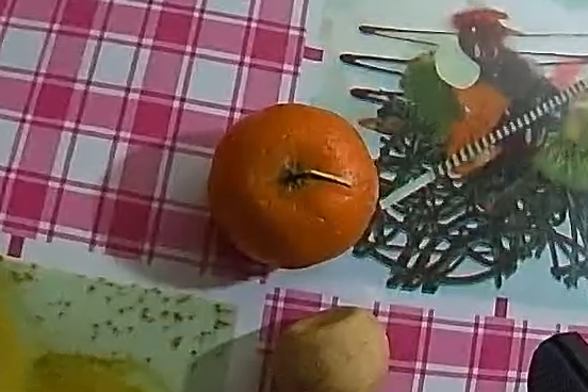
<question>width of the tangerine at (291, 191)?
A: 0.060 metres
B: 0.013 metres
C: 0.022 metres
D: 0.036 metres</question>
<answer>D: 0.036 metres</answer>
<question>How far off is the tangerine at (291, 191) from whoever took this picture?
A: 0.224 metres
B: 0.133 metres</question>
<answer>B: 0.133 metres</answer>
